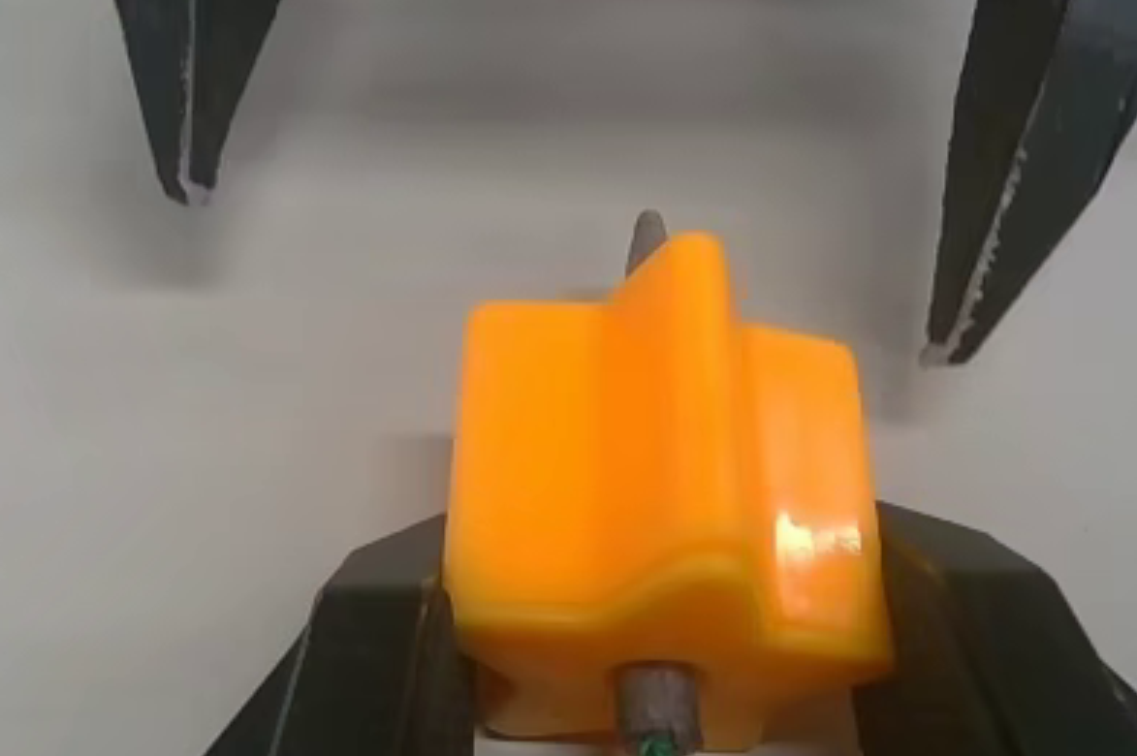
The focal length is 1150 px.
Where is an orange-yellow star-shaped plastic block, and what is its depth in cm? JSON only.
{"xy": [661, 475], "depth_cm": 7.8}
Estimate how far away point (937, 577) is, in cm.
7.7
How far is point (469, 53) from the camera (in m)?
0.142
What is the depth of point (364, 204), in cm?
12.7
